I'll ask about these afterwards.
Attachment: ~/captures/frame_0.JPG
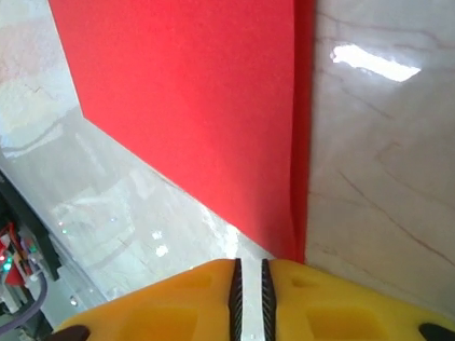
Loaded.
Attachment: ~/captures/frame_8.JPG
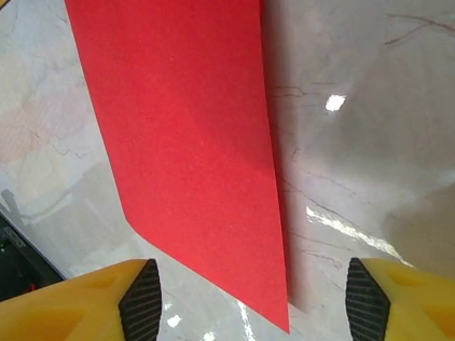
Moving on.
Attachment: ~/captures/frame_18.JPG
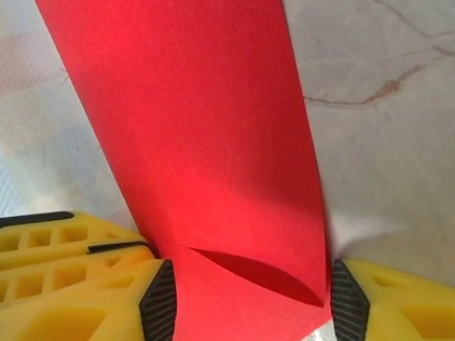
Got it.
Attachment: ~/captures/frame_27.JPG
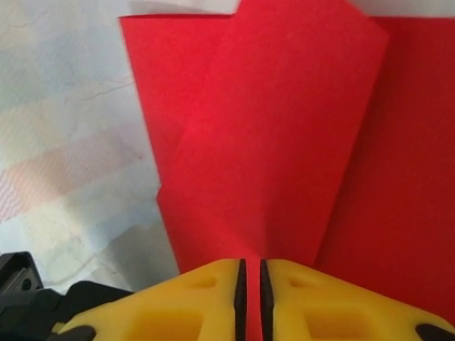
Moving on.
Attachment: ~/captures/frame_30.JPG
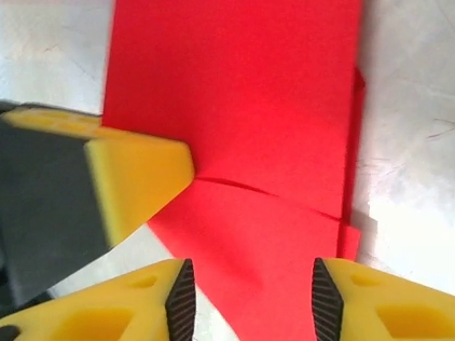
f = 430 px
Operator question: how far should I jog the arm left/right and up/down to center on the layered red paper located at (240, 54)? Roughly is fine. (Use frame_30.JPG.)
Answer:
0.00 m to the left / 0.03 m up
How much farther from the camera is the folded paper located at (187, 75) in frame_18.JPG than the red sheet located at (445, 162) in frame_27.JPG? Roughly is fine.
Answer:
0.04 m
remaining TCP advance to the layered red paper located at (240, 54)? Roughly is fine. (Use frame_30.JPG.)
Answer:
0.07 m
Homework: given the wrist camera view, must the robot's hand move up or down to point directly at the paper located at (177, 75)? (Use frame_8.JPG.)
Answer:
up
